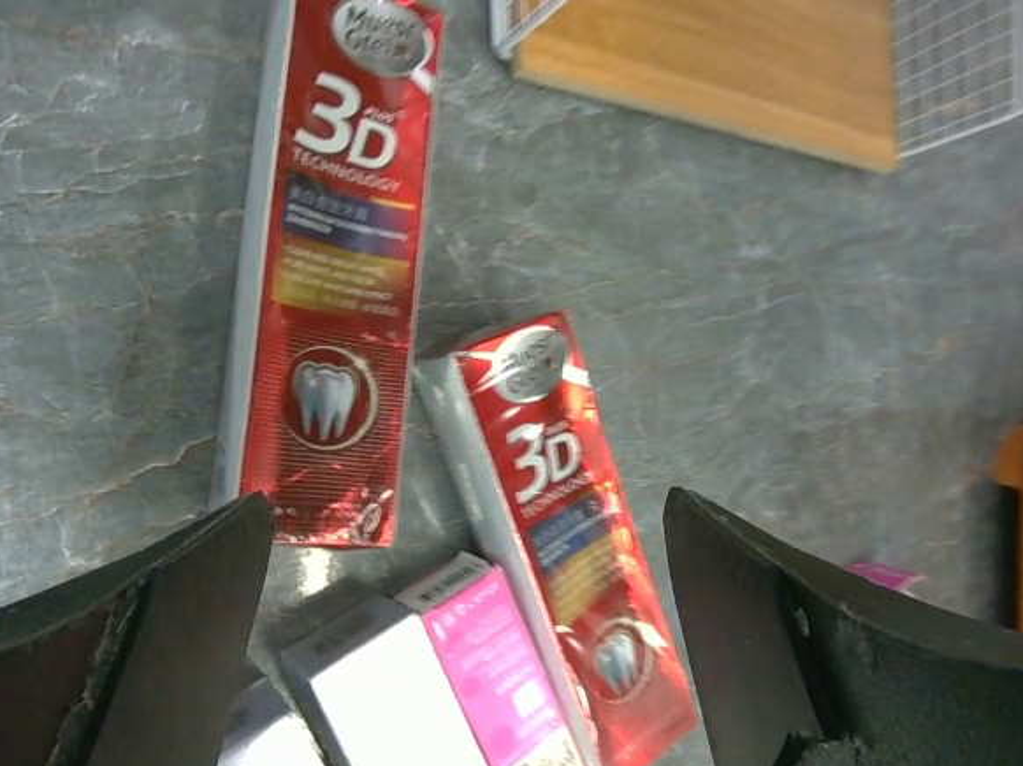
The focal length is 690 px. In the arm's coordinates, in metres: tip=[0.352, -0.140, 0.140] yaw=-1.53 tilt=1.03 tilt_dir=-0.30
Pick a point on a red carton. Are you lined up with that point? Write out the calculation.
Red carton: pixel (508, 396)
Where the gripper would land, going straight down: (337, 495)
Offset right in the image ≈ 0.067 m
Offset up in the image ≈ 0.036 m
Image right, in the arm's axes = (cos(yaw), sin(yaw)) = (cos(-1.53), sin(-1.53)) = (0.041, -0.999)
Image up, in the arm's axes = (-sin(yaw), cos(yaw)) = (0.999, 0.041)
Move = offset right * image right + offset up * image up = 0.067 * (0.041, -0.999) + 0.036 * (0.999, 0.041) = (0.039, -0.065) m
Target = tip + move = (0.352, -0.140) + (0.039, -0.065) = (0.391, -0.205) m
Length of the move = sqrt(0.039^2 + (-0.065)^2) = 0.076 m
Lined up (within 0.02 m)? 0.076 >= 0.02, so no
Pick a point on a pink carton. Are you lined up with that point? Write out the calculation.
Pink carton: pixel (466, 607)
Where the gripper would land, going straight down: (337, 495)
Offset right in the image ≈ 0.053 m
Offset up in the image ≈ -0.043 m
Image right, in the arm's axes = (cos(yaw), sin(yaw)) = (cos(-1.53), sin(-1.53)) = (0.041, -0.999)
Image up, in the arm's axes = (-sin(yaw), cos(yaw)) = (0.999, 0.041)
Move = offset right * image right + offset up * image up = 0.053 * (0.041, -0.999) + (-0.043) * (0.999, 0.041) = (-0.041, -0.055) m
Target = tip + move = (0.352, -0.140) + (-0.041, -0.055) = (0.311, -0.195) m
Length of the move = sqrt((-0.041)^2 + (-0.055)^2) = 0.069 m
Lined up (within 0.02 m)? 0.069 >= 0.02, so no
